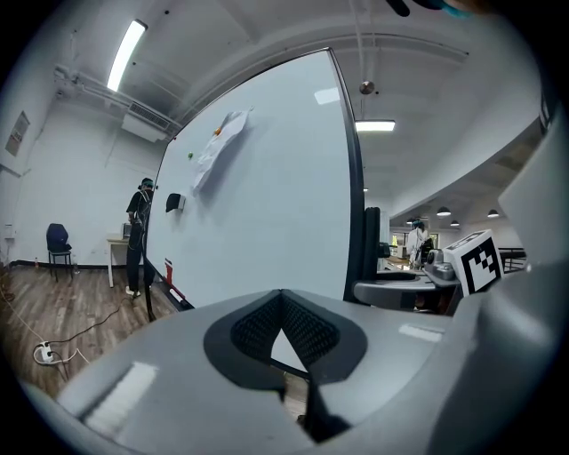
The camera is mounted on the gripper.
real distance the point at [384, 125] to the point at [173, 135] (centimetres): 381
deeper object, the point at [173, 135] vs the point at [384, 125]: point at [173, 135]
